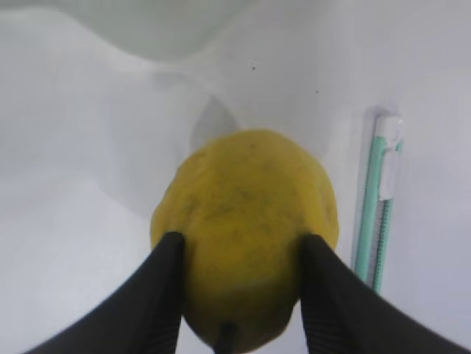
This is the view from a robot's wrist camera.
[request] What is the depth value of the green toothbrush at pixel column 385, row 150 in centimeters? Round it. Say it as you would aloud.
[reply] Twenty-one centimetres.
